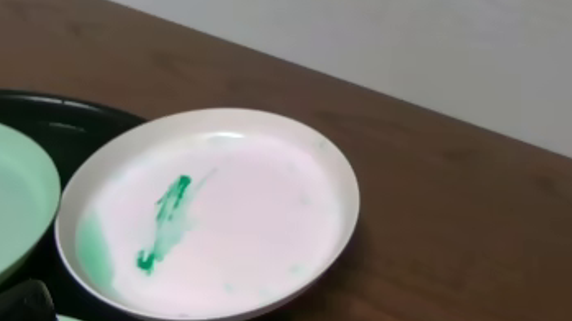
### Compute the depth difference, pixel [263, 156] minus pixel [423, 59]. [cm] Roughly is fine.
-18 centimetres

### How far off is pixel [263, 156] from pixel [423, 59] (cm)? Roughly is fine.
27 centimetres

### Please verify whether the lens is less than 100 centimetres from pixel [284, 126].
yes

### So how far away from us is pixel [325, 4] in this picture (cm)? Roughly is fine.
58 centimetres

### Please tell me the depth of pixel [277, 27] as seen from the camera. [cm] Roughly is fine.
62 centimetres

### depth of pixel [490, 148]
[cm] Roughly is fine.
55 centimetres

